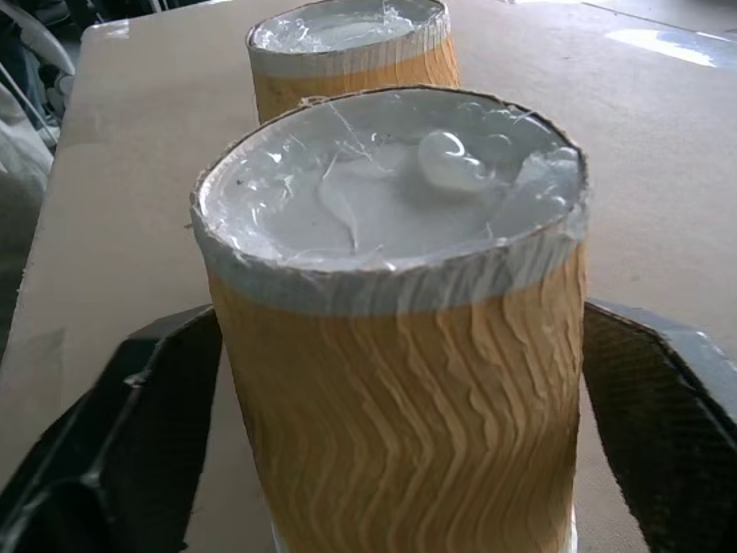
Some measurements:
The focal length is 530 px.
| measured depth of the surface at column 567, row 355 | 6.8 cm |
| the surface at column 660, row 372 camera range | 7.0 cm |
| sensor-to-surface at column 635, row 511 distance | 7.9 cm |
